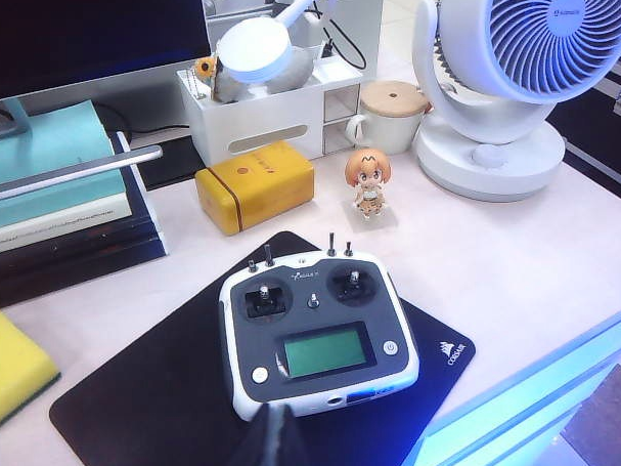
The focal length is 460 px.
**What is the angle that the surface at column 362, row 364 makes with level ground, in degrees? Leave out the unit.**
10

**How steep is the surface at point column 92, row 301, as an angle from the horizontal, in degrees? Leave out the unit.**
0

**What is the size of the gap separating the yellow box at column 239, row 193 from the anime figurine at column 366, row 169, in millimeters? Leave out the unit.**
45

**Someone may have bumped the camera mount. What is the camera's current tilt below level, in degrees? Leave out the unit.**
44

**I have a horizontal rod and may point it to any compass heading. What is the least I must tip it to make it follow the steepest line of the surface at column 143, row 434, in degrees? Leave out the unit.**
1

